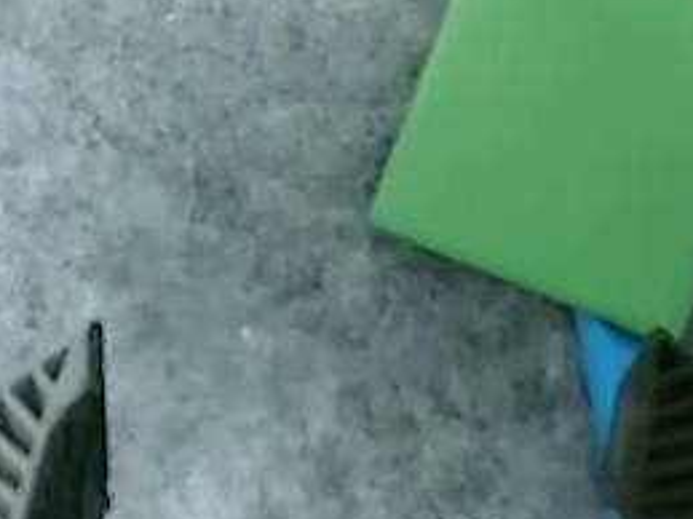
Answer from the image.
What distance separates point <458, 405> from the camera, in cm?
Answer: 14.6 cm
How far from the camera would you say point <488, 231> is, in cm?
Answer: 13.0 cm
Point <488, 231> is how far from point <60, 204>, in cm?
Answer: 4.9 cm
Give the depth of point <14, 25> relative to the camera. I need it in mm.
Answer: 138 mm
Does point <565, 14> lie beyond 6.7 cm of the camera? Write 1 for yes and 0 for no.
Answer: 1
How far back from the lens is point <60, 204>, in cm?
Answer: 14.0 cm
